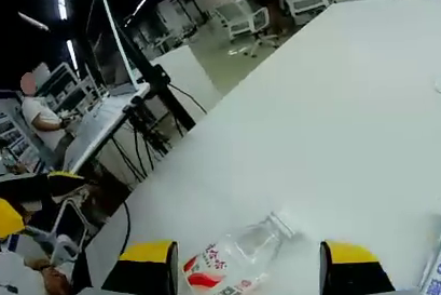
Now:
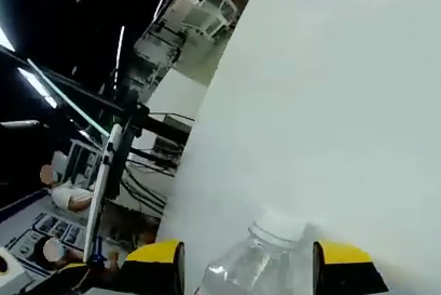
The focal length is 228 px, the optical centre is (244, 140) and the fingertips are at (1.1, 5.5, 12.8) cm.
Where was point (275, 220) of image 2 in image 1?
[285, 214]
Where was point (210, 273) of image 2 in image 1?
[225, 237]
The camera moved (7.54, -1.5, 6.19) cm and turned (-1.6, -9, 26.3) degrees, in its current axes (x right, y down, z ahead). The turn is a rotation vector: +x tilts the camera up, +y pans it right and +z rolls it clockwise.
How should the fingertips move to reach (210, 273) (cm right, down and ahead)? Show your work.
Match in image 1: (225, 237)
Lens distortion: too large to triangulate
Depth ≈ 13.3 cm
Right of the camera ≈ -2.3 cm
Down from the camera ≈ 9.0 cm
Offset = (right, down, depth) - fingertips = (-2.3, 9.0, 13.3) - (1.1, 5.5, 12.8) = (-3.4, 3.5, 0.5) cm
Between the fingers? no
